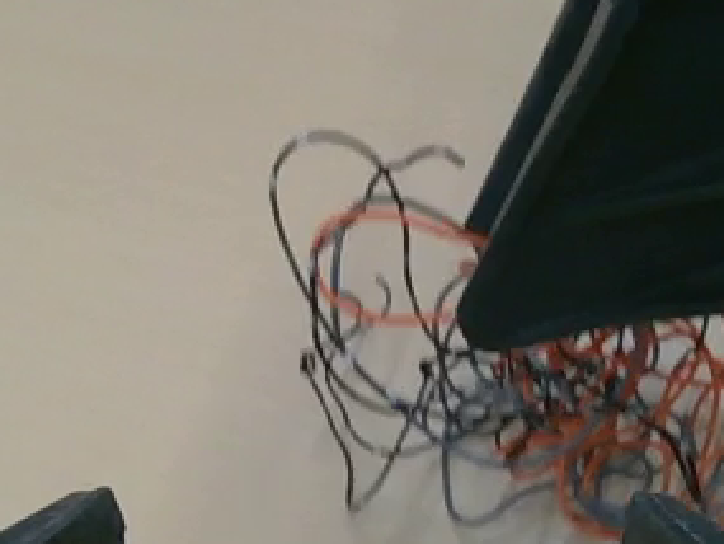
The spot at <382, 481> sits 31.6 cm from the camera.
Measured from the camera, the closer of the spot at <702, 296> and the spot at <242, 308> is the spot at <702, 296>.
The distance between the lens and the spot at <397, 161> is 38.9 cm.
Looking through the camera, the spot at <544, 352> is about 31.8 cm away.
From where the picture was taken, the spot at <13, 433> is about 35.8 cm away.
In this image, the depth of the spot at <435, 296> is roughly 35.2 cm.
distance from the spot at <382, 481> to the spot at <13, 433> is roughly 13.8 cm
